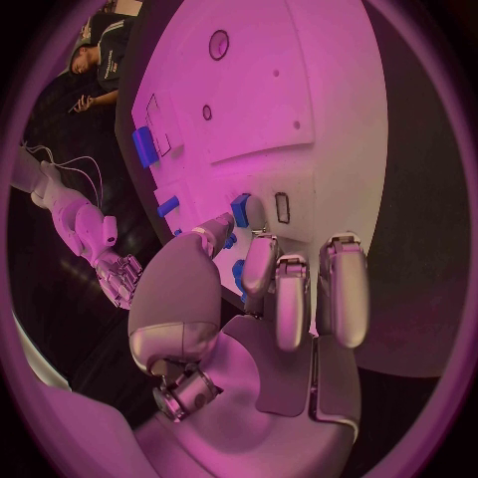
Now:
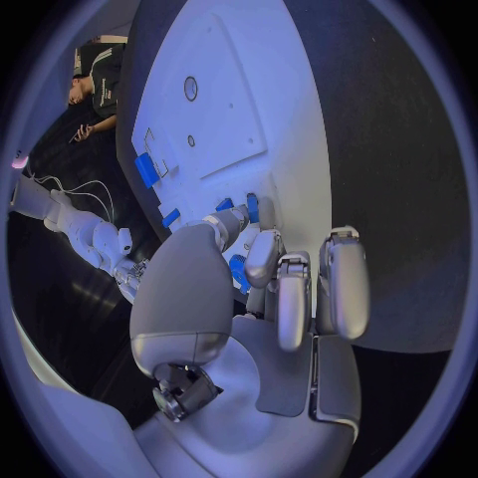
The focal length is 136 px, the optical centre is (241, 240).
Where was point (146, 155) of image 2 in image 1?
[146, 129]
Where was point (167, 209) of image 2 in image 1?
[165, 196]
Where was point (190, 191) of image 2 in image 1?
[195, 178]
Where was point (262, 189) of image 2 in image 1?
[298, 190]
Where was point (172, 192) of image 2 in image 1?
[172, 176]
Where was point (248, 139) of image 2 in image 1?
[293, 122]
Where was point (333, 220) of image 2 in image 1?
[371, 243]
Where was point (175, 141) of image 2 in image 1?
[185, 113]
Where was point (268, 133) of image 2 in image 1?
[319, 122]
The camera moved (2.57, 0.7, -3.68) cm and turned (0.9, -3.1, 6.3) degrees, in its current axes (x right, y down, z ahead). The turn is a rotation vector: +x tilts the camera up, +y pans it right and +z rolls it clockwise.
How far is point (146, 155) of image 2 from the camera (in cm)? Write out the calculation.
Match in image 1: (146, 129)
Lens distortion: too large to triangulate
Depth ≈ 22.0 cm
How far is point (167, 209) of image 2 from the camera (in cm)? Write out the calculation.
Match in image 1: (165, 196)
Lens distortion: too large to triangulate
Depth ≈ 29.5 cm
